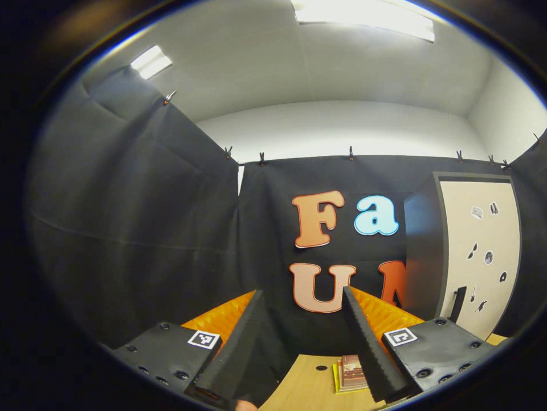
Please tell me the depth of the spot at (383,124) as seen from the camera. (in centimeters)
149 cm
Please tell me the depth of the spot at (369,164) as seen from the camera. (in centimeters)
98 cm
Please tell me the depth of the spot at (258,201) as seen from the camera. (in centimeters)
114 cm
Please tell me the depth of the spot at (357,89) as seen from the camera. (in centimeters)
160 cm
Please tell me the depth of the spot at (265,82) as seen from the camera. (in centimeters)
173 cm
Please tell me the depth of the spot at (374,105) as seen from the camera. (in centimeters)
159 cm
